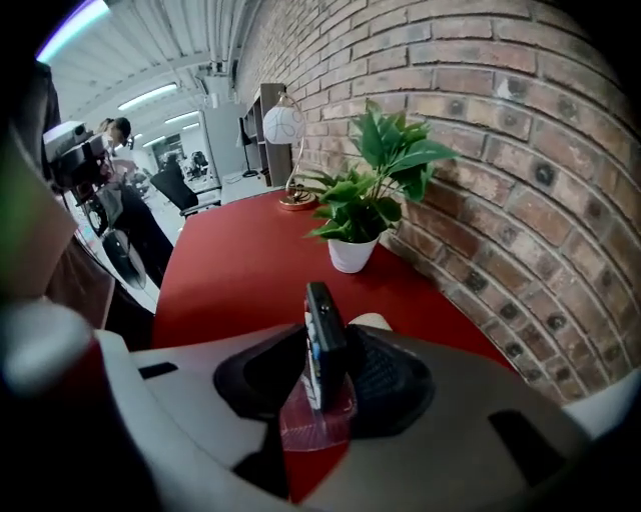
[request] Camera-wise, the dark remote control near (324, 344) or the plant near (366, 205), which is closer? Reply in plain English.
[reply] The nearer one is the dark remote control.
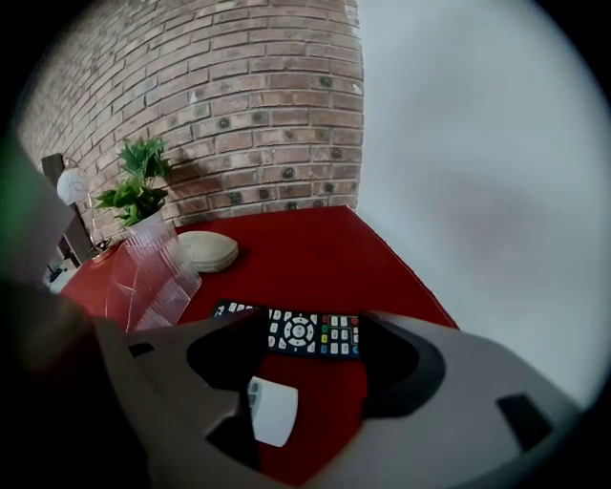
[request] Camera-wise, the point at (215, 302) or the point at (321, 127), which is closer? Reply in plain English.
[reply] The nearer one is the point at (215, 302).
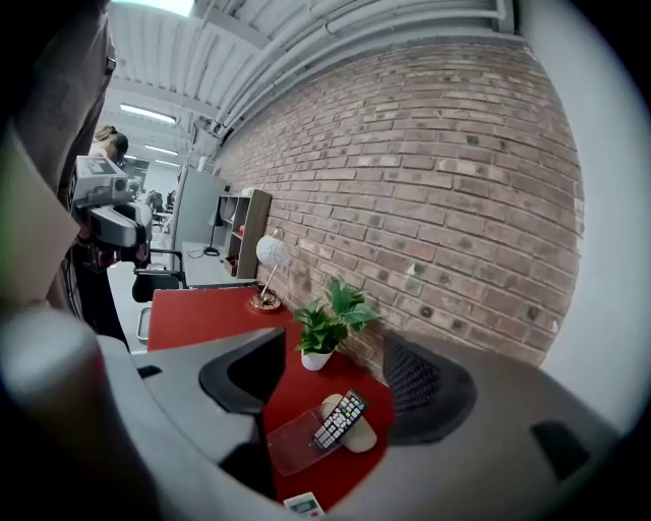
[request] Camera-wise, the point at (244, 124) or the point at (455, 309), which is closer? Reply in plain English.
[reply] The nearer one is the point at (455, 309).
